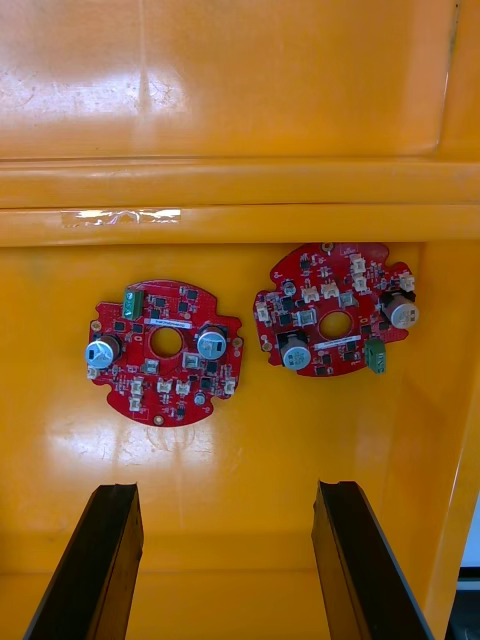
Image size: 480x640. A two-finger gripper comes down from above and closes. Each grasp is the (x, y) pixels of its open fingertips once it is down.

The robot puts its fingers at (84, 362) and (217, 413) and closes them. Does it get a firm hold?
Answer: Yes

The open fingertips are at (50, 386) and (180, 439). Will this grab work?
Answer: No

